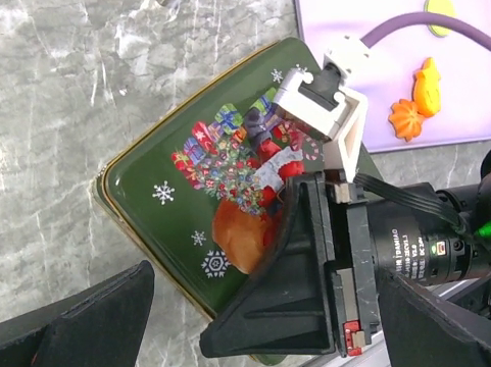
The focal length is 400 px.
[INFO] the lilac plastic tray at 335,8 lateral offset from jaws: 5.3 centimeters right.
[INFO] gripper advance needed to reach the lilac plastic tray at 335,8: 31.1 centimeters.
